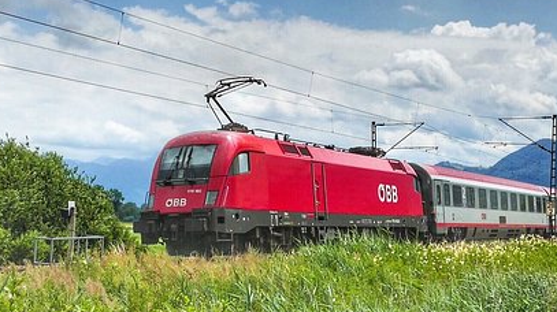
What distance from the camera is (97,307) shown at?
1211 cm

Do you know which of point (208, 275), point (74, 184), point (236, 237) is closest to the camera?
point (208, 275)

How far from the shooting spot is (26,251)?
29.9m

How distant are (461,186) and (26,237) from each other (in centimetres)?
2054

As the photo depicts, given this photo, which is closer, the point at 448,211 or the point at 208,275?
the point at 208,275

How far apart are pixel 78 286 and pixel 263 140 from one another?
1167 cm

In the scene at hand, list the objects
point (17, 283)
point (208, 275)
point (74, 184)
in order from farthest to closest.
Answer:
point (74, 184) → point (208, 275) → point (17, 283)

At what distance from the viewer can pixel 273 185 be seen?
24.4 metres

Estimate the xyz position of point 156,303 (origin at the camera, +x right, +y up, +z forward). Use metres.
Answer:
(-1.94, -2.35, 13.24)

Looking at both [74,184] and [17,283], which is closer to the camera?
[17,283]

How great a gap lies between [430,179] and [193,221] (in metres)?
15.7

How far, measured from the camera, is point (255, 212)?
23.6 m

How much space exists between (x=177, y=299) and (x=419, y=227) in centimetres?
2263

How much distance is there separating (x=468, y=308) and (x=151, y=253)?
867cm

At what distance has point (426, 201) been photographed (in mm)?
36046

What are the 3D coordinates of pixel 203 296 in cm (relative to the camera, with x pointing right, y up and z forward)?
(-125, -235, 1382)

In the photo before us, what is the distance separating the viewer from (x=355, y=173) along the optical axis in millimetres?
29249

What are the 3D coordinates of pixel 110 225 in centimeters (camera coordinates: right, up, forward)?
(-706, -290, 3499)

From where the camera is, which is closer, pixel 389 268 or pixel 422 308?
pixel 422 308

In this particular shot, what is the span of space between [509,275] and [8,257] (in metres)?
19.5

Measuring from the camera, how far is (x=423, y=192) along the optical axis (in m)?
36.0

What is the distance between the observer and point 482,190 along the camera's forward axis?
139 feet

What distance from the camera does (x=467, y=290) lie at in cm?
1457
